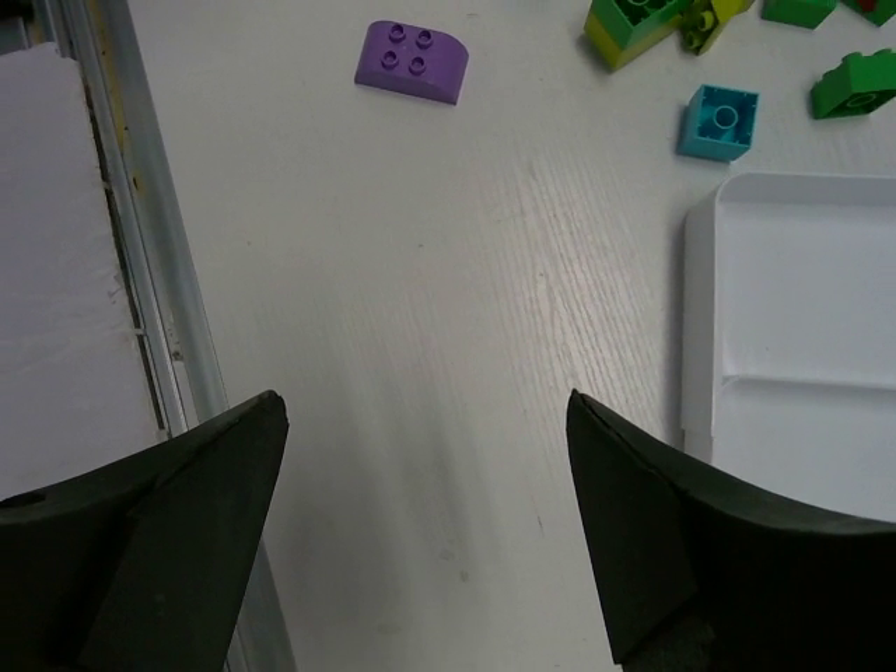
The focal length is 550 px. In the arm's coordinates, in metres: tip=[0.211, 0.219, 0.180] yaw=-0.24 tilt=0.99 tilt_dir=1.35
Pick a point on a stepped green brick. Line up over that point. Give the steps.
Stepped green brick: at (860, 84)
Spot straight below the gripper: (443, 403)
Error right in the picture ≈ 0.219 m
Error up in the picture ≈ 0.169 m
Picture right, in the arm's axes = (cos(yaw), sin(yaw)) = (cos(-0.24), sin(-0.24)) = (0.971, -0.238)
Picture up, in the arm's axes = (-sin(yaw), cos(yaw)) = (0.238, 0.971)
Move = error right × picture right + error up × picture up = 0.219 × (0.971, -0.238) + 0.169 × (0.238, 0.971) = (0.253, 0.112) m
Goal = tip + move = (0.211, 0.219) + (0.253, 0.112) = (0.464, 0.331) m
Length of the move = √(0.253² + 0.112²) = 0.277 m
Lined up before moving (within 0.02 m)? 0.277 ≥ 0.02, so no
